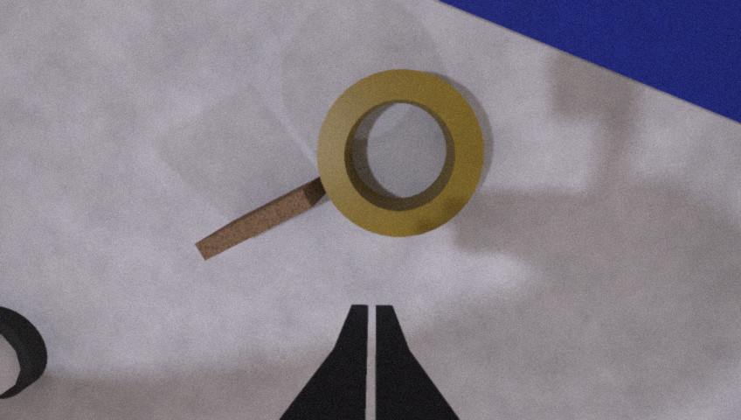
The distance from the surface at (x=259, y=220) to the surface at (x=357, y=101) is 4.1 inches.
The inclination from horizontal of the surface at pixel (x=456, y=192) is 0 deg.
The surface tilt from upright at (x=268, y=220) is 90 deg.
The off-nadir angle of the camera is 13 deg.
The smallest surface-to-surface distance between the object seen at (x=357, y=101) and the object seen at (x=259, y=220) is 0.3 inches.
